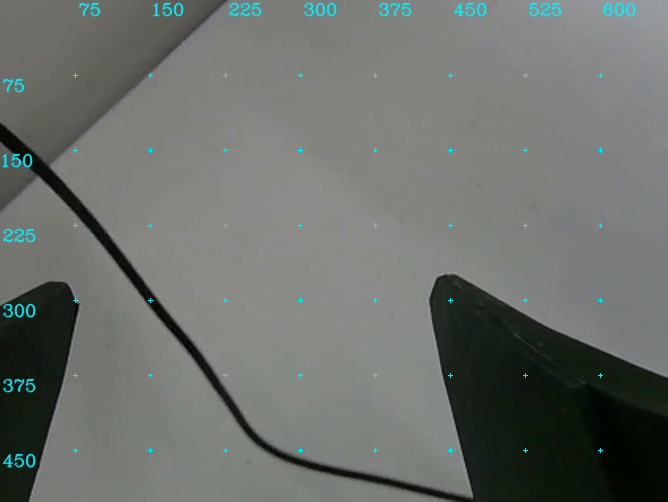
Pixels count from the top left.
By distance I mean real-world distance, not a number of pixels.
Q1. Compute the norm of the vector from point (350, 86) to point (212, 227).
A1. ~186 millimeters

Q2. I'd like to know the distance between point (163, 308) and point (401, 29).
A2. ~344 millimeters

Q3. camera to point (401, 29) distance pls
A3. ~596 millimeters

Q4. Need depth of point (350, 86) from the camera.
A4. ~589 millimeters

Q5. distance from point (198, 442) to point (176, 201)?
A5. ~239 millimeters

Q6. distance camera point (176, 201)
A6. ~609 millimeters

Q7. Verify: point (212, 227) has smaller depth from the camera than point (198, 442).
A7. no

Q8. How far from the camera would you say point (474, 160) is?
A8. ~502 millimeters

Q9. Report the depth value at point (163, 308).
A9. ~556 millimeters

